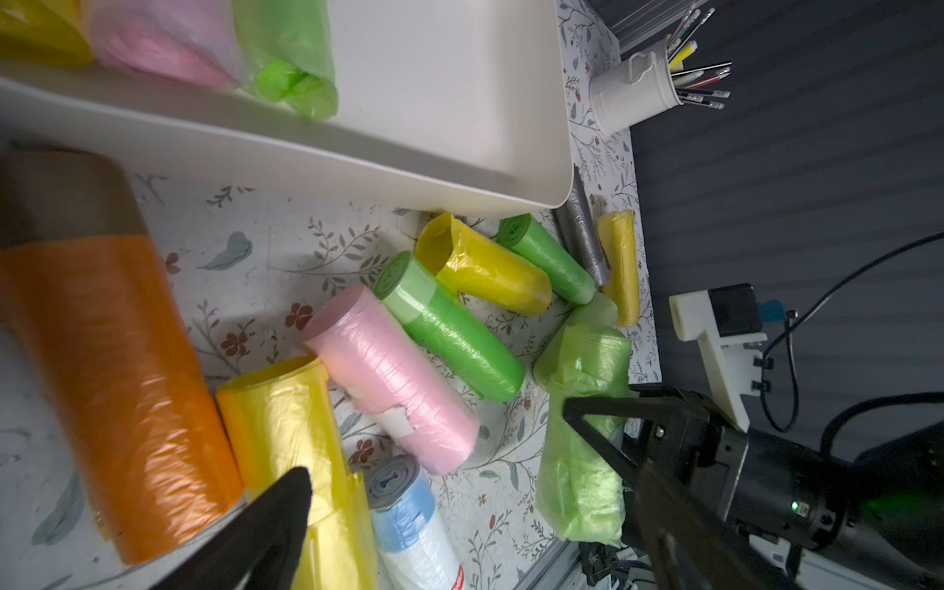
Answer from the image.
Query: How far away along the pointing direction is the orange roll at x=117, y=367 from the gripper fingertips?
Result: 37 millimetres
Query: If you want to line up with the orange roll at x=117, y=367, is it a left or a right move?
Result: Left
